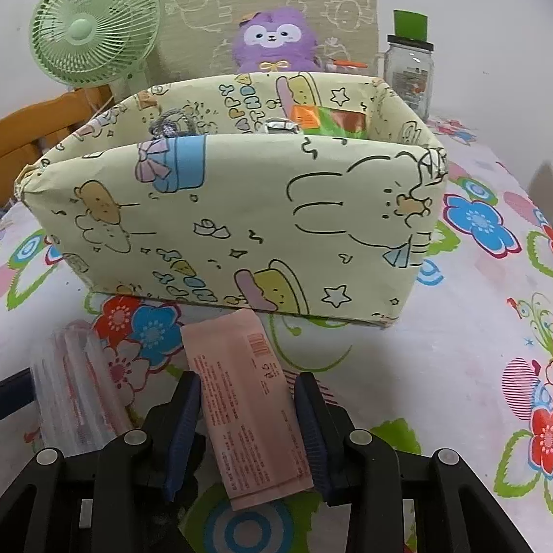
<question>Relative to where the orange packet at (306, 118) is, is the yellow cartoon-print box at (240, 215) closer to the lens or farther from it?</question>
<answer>closer</answer>
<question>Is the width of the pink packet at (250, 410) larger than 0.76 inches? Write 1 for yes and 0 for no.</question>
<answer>1</answer>
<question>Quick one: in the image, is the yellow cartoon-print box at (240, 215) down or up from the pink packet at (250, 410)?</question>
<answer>up</answer>
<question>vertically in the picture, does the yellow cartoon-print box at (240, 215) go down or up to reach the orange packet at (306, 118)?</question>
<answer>up</answer>
